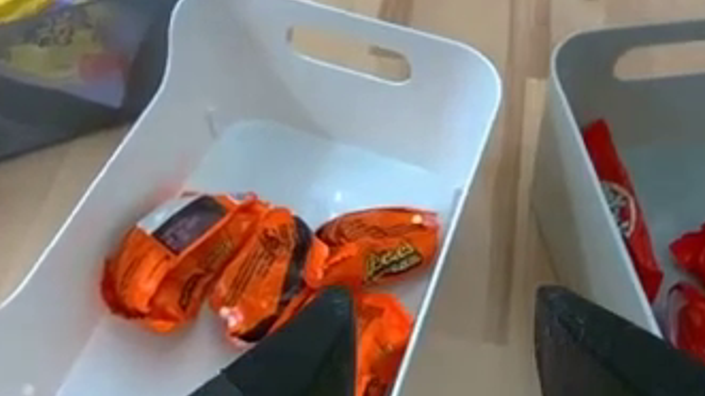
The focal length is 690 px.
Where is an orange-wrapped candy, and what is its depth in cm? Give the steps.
Pixel: (382, 241)
Edges: (378, 209), (378, 282)
Size in pixels = 282 - 209 = 73 px
Physical size ~ 3.2 cm
Distance from the camera = focal length * physical size / size in pixels = 690 * 3.2 / 73 = 30.2 cm
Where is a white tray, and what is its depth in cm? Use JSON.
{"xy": [41, 377], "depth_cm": 25.7}
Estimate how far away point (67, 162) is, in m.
0.33
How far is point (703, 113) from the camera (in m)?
0.33
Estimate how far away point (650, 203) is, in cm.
32.7
